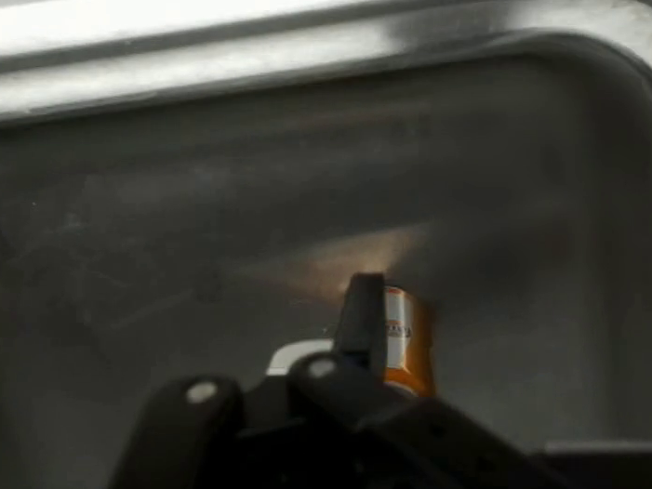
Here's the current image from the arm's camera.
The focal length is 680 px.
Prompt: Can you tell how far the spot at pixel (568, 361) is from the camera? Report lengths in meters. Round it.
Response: I'd say 0.27 m.

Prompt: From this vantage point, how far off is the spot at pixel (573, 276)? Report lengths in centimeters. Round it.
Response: Close to 26 cm.

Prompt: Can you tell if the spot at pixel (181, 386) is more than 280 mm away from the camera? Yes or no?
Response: no

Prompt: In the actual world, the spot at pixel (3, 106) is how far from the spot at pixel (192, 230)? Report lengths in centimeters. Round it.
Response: Close to 7 cm.

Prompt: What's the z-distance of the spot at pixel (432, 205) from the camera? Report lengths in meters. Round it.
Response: Its depth is about 0.26 m.

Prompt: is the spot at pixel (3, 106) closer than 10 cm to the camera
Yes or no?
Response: no

